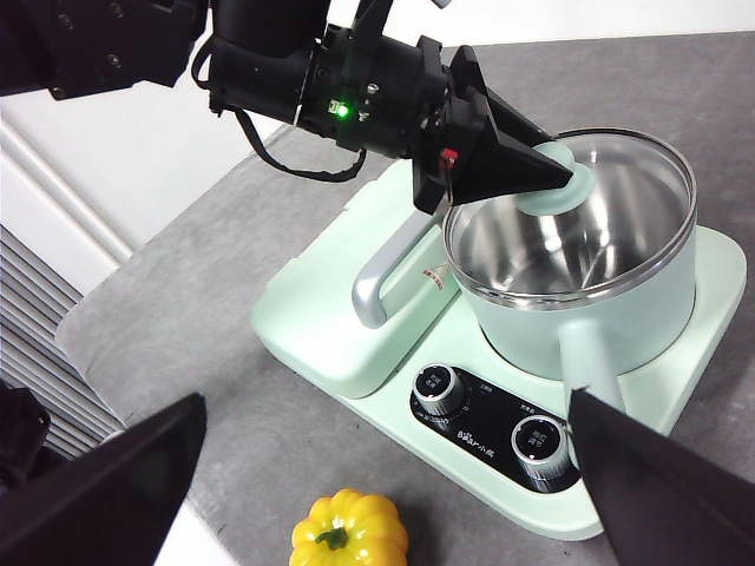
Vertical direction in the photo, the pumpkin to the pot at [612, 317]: up.
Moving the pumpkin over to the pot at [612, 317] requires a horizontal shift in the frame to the right.
